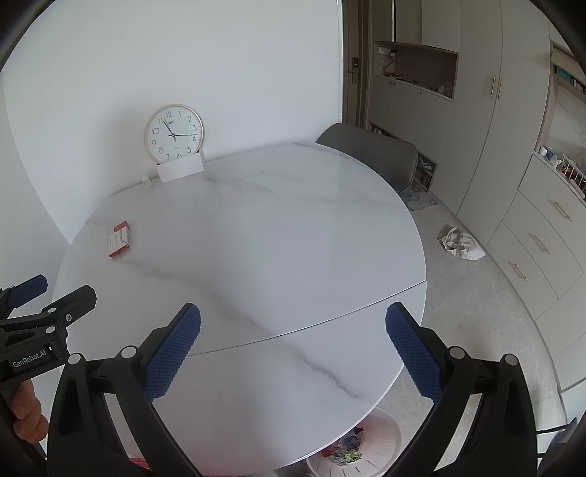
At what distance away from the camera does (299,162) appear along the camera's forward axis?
0.807m

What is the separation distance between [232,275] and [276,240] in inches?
5.41

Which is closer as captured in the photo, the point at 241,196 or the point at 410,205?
the point at 241,196

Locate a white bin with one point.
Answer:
(370, 447)

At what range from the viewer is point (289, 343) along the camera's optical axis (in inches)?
14.62

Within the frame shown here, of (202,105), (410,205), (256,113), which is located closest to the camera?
(202,105)

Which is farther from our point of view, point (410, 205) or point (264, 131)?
point (410, 205)

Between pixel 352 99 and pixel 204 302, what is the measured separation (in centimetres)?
289.0

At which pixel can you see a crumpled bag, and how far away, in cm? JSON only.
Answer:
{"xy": [462, 244], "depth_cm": 132.4}

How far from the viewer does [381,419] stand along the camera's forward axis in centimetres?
44.3

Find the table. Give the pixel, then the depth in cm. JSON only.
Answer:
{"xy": [256, 235], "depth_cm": 56.0}

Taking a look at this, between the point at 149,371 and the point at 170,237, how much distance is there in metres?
0.590

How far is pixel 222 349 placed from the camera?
1.202 ft

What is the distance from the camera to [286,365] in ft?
1.131

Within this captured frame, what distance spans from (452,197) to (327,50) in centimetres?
157.5

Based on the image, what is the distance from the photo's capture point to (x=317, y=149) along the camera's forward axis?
882mm

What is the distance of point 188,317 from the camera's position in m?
0.099

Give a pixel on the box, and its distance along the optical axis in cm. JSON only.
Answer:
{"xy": [120, 238], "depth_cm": 55.6}

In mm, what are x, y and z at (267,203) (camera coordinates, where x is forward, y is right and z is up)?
(645, -72, 110)

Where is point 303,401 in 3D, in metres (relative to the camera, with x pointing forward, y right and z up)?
(0.299, 0.017, -0.257)

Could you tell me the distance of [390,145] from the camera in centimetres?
77.7
